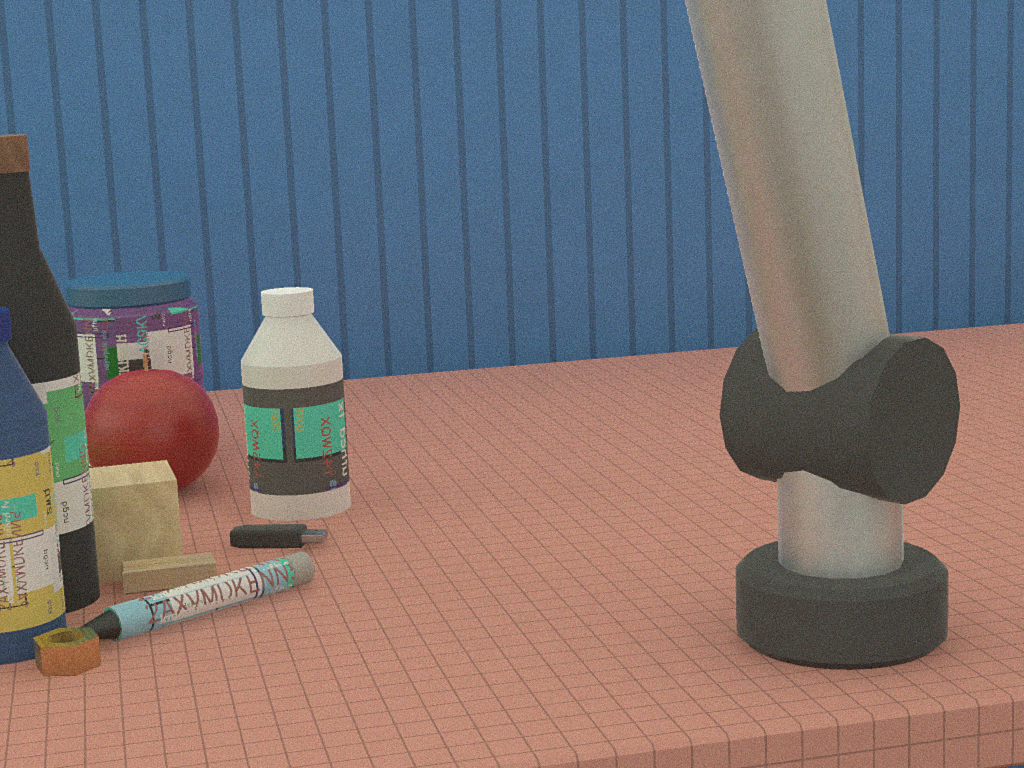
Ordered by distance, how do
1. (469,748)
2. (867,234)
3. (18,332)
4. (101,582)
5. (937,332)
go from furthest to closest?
(937,332)
(101,582)
(18,332)
(867,234)
(469,748)

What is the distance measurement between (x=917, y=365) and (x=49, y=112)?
920 mm

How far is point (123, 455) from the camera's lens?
105.2 cm

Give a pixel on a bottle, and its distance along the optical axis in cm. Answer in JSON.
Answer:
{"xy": [294, 413], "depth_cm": 100.3}

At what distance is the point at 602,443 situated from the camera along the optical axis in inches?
46.46

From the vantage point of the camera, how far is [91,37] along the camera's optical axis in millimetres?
1435

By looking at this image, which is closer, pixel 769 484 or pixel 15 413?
pixel 15 413

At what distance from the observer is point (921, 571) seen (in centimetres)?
75.1

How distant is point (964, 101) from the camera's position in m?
1.627

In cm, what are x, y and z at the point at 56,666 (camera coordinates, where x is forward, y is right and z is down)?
(76.9, -19.9, 12.4)

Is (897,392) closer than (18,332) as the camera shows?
Yes

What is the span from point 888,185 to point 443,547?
2.703ft

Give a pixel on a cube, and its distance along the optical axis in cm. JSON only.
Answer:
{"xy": [134, 515], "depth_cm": 90.7}

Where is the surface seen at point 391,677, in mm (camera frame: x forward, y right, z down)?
(751, -51, 125)

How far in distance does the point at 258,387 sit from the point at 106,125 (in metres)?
0.529

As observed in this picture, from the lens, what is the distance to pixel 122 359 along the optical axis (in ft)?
3.703

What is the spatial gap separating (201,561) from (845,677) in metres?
0.341

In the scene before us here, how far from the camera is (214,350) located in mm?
1502

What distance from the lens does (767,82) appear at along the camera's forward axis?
26.60 inches
